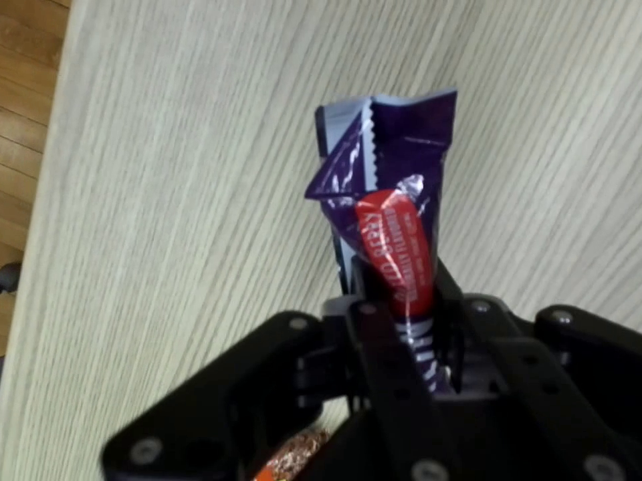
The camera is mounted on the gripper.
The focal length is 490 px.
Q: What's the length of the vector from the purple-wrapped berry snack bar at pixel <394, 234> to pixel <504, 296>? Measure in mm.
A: approximately 135 millimeters
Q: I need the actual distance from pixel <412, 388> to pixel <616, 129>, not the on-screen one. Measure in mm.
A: approximately 190 millimeters
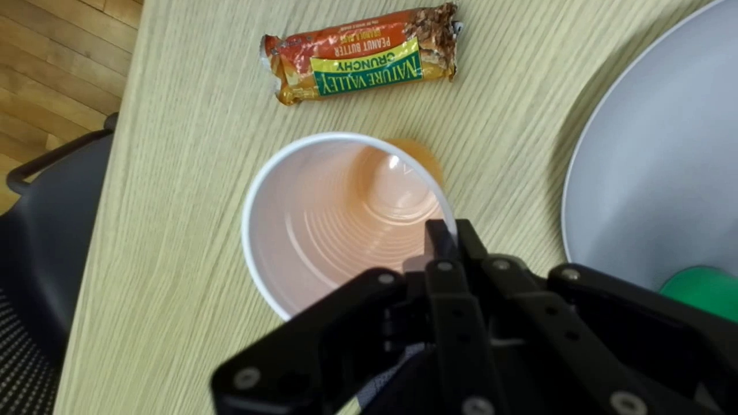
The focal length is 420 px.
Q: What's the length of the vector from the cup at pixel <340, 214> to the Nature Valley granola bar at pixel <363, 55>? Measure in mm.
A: approximately 100 millimeters
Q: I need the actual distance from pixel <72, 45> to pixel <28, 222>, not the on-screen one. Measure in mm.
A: approximately 637 millimeters
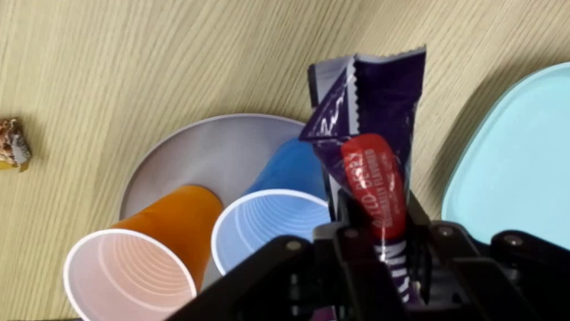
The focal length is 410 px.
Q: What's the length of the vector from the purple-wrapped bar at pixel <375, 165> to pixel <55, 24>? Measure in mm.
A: approximately 326 millimeters
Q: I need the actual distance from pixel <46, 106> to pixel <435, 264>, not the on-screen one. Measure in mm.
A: approximately 369 millimeters
